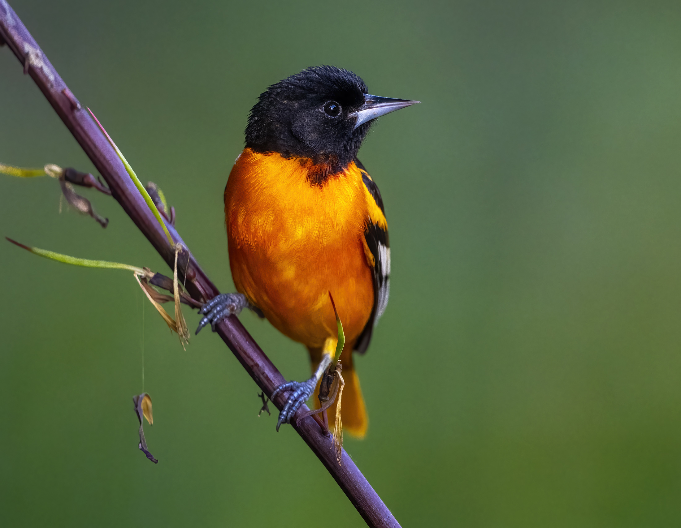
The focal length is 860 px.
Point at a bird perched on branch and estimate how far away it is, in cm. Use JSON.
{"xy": [310, 226], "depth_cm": 29.2}
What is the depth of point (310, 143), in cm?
29.9
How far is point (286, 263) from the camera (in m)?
0.29
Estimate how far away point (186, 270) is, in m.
0.24
